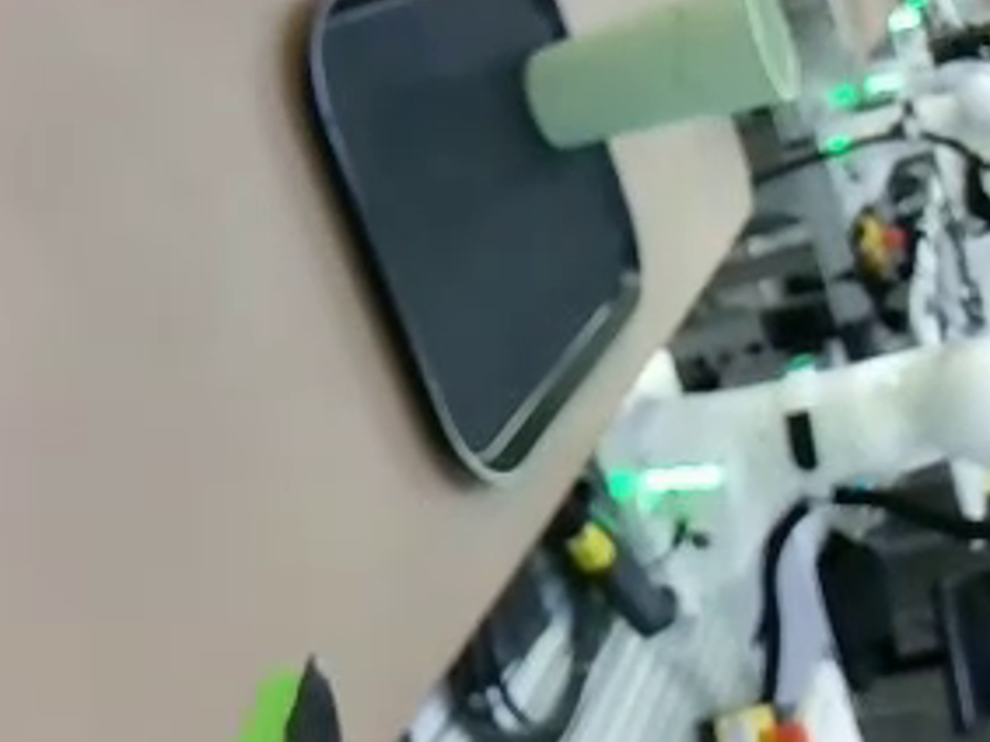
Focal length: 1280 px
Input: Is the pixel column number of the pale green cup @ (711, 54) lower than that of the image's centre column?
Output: no
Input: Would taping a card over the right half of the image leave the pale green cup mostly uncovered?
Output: no
